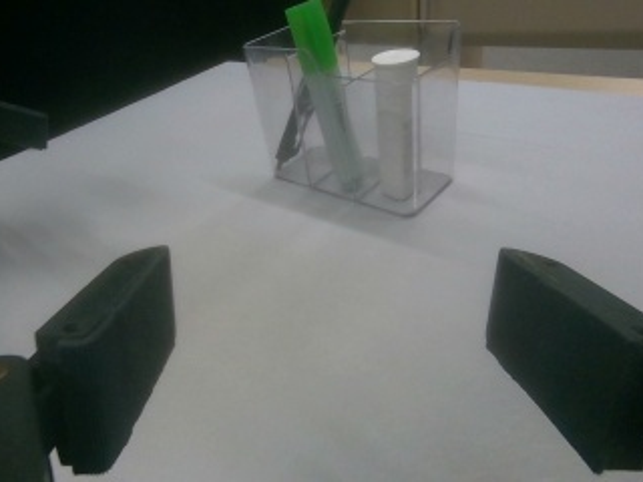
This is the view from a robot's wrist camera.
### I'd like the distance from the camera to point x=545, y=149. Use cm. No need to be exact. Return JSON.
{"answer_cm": 32}

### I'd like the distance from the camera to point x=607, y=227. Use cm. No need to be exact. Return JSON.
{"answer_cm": 25}

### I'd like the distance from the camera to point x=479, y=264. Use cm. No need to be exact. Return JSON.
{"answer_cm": 24}

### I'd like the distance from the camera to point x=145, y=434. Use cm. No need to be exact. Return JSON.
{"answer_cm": 18}

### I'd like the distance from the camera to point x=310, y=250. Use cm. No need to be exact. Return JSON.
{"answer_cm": 27}

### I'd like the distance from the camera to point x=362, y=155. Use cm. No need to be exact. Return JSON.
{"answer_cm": 27}

